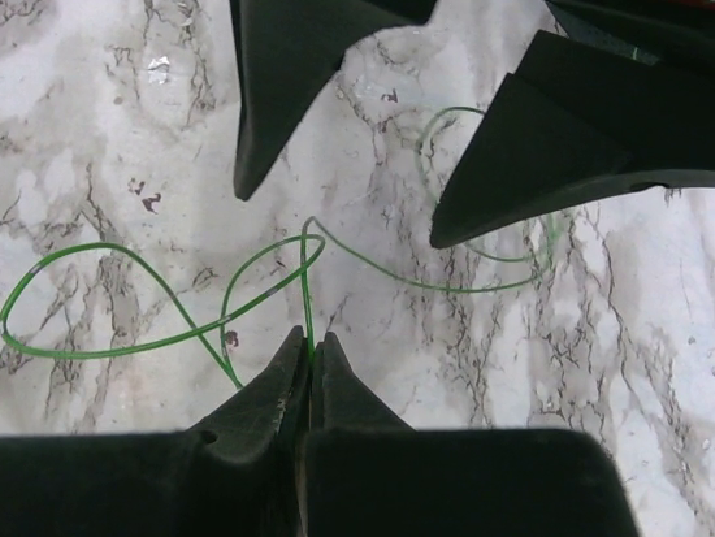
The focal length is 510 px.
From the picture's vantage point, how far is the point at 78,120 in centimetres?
25.1

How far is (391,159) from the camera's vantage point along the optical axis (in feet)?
0.901

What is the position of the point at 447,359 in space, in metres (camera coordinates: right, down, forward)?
(0.048, 0.049, 0.274)

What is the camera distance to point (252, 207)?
26.2 centimetres

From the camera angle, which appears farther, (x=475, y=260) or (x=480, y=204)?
(x=475, y=260)

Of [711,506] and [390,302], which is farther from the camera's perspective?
[711,506]

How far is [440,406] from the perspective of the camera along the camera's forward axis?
272 mm

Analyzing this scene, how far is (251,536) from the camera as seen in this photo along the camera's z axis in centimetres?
5.5

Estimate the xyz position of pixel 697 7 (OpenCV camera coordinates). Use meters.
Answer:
(0.048, -0.037, 0.074)

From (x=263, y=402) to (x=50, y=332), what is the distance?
20.4 cm

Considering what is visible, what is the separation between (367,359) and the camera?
0.877ft

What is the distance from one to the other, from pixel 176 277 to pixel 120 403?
68mm

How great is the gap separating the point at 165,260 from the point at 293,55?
18.7 cm

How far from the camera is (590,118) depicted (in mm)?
133

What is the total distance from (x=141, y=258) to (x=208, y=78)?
0.099m

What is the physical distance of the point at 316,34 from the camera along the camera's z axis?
83 millimetres

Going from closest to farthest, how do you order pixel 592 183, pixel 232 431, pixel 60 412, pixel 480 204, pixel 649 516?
1. pixel 232 431
2. pixel 592 183
3. pixel 480 204
4. pixel 60 412
5. pixel 649 516

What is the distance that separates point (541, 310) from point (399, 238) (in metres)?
0.088

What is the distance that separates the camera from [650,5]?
0.080 meters

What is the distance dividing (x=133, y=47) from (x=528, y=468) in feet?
0.940

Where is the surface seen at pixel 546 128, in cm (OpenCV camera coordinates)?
(5.4, -4.0, 14.6)

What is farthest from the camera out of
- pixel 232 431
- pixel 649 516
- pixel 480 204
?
pixel 649 516
